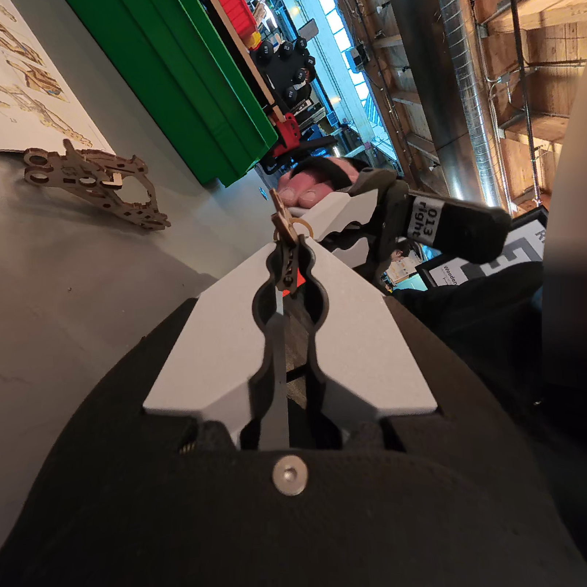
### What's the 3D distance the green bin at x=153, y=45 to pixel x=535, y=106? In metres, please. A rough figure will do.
Approximately 4.93 metres.

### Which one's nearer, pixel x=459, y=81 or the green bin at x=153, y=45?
The green bin at x=153, y=45.

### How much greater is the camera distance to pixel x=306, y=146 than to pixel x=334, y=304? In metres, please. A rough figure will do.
Approximately 2.33 metres.

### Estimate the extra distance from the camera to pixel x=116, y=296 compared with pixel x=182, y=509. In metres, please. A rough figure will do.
Approximately 0.14 metres.

